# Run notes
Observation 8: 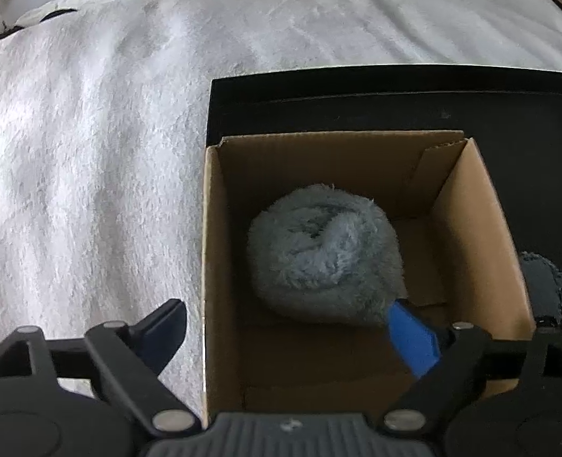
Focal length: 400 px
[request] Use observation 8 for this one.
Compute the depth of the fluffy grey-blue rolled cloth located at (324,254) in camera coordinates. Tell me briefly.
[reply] The depth is 0.194 meters.
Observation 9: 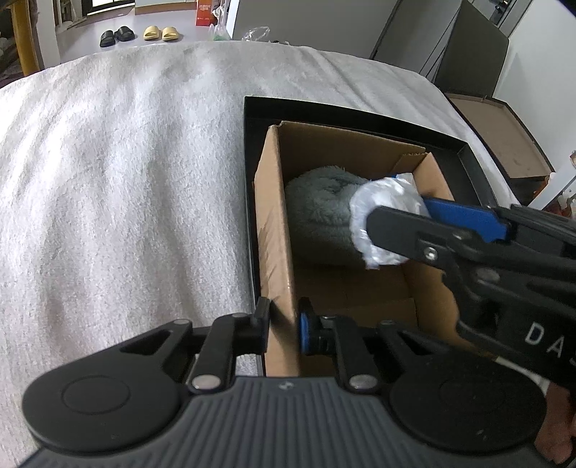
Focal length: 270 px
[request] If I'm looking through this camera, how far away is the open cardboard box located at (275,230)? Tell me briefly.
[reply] About 0.154 meters from the camera.
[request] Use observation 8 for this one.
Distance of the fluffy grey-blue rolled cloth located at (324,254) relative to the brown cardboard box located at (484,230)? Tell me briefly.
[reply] Estimated: 0.091 meters.
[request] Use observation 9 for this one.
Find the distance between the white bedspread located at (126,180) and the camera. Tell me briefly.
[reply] The depth is 0.244 meters.
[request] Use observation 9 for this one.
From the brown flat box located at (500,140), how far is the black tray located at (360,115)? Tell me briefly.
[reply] About 0.579 meters apart.
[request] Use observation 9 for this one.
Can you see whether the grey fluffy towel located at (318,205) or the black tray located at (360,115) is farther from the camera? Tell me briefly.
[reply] The black tray is farther.
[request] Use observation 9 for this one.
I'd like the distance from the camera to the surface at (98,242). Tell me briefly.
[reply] Close to 0.206 meters.
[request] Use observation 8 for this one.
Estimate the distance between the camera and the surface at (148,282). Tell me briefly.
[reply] Looks like 0.276 meters.
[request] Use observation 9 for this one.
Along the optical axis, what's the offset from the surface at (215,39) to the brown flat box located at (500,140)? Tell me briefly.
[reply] Estimated -0.493 meters.
